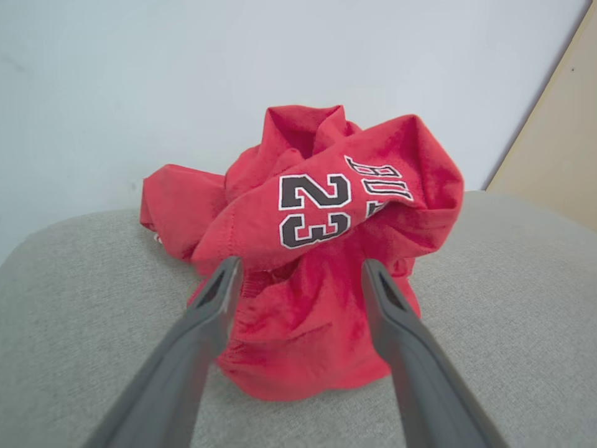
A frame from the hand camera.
- What's the camera depth reading for the grey seat at (530, 323)? It may not be in the frame, in which case answer skip.
- Around 0.265 meters.
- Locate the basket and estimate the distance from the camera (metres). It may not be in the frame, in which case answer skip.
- skip
- Give me the depth of the surface at (116, 340).
- The surface at (116, 340) sits about 0.190 meters away.
